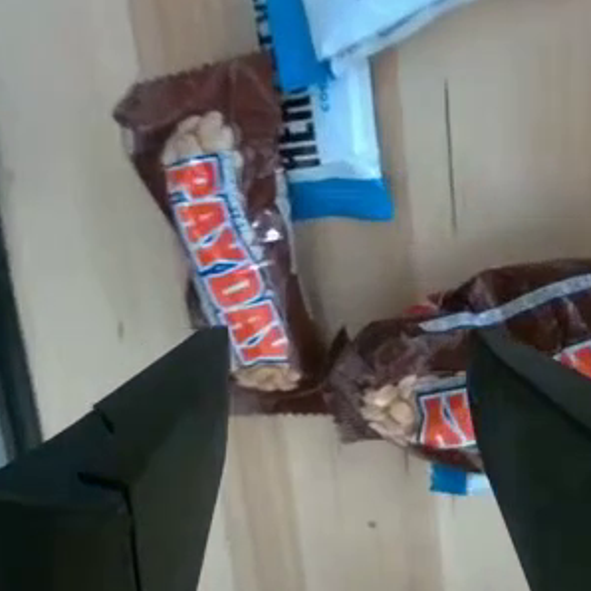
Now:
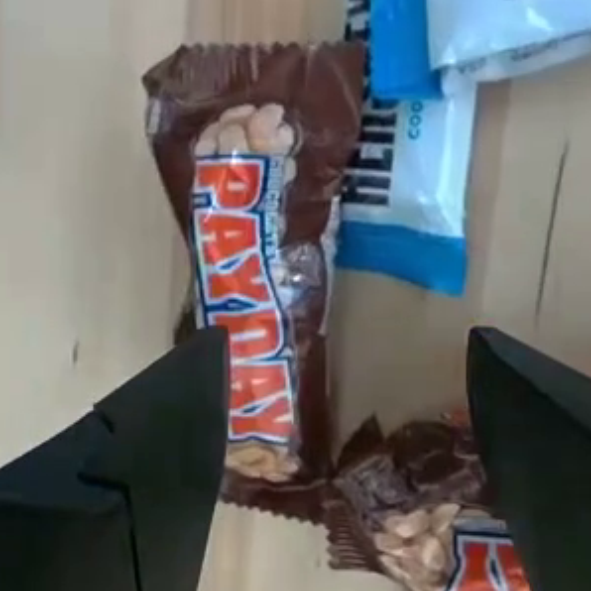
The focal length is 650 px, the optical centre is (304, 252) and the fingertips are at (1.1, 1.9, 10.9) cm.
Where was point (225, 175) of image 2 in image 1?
[189, 174]
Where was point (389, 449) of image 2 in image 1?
[355, 347]
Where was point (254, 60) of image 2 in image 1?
[191, 81]
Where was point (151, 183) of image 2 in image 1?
[138, 189]
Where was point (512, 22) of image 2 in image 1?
[367, 15]
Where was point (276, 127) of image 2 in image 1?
[219, 130]
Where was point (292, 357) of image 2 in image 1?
[274, 296]
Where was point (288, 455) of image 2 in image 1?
[290, 368]
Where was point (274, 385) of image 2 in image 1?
[266, 319]
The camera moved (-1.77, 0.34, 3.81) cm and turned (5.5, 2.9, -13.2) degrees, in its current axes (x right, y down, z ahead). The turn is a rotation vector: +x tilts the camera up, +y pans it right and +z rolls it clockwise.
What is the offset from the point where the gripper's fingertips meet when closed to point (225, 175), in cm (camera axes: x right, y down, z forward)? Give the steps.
Same point in image 1: (189, 174)
Lens distortion: small
Without the rotation = (189, 174) rotated by (-5.5, -2.9, 13.2) degrees = (170, 208)
Shift in x = 170 - 225 = -55 px
Pixels from centre = 170 - 304 = -134 px
Depth = (focal length * move right - pixels from centre * move ahead) / shift = (650 * (-1.77) - (-134) * 3.81) / (-55) = (-1150.5 - (-510.54)) / (-55) = -639.96 / (-55) = 11.6 cm
Right of the camera = (x - centre x) * depth / focal length = (225 - 304) * 11.6 / 650 = -1.4 cm
Down from the camera = (y - centre y) * depth / focal length = (175 - 252) * 11.6 / 650 = -1.4 cm
From the fingertips = (right, down, depth) - fingertips = (-1.4, -1.4, 11.6) - (1.1, 1.9, 10.9) = (-2.5, -3.3, 0.7) cm
If I closed now, would that point be between the fingertips? no
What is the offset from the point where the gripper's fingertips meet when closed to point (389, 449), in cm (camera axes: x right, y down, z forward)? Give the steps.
Same point in image 1: (355, 347)
Lens distortion: small
Without the rotation = (355, 347) rotated by (-5.5, -2.9, 13.2) degrees = (292, 417)
Shift in x = 292 - 389 = -97 px
Pixels from centre = 292 - 304 = -12 px
Depth = (focal length * move right - pixels from centre * move ahead) / shift = (650 * (-1.77) - (-12) * 3.81) / (-97) = (-1150.5 - (-45.72)) / (-97) = -1104.78 / (-97) = 11.4 cm
Right of the camera = (x - centre x) * depth / focal length = (389 - 304) * 11.4 / 650 = 1.5 cm
Down from the camera = (y - centre y) * depth / focal length = (449 - 252) * 11.4 / 650 = 3.5 cm
From the fingertips = (right, down, depth) - fingertips = (1.5, 3.5, 11.4) - (1.1, 1.9, 10.9) = (0.4, 1.6, 0.5) cm
If I closed now, would that point be between the fingertips? maybe
